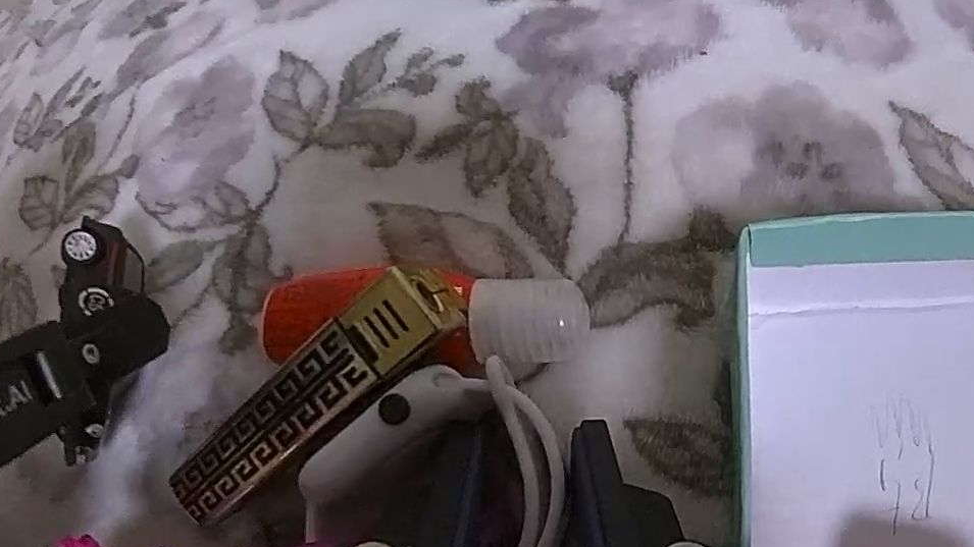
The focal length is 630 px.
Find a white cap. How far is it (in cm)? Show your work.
Pixel: (516, 319)
Opposite edges: (528, 363), (529, 279)
Apparent size = sqrt((529 - 528)**2 + (363 - 279)**2) = 84 px
True size ~ 1.8 cm
Distance = focal length * true size / apparent size = 630 * 1.8 / 84 = 13.5 cm
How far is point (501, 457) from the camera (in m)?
0.116
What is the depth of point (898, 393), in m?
0.118
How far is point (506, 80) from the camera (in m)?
0.185
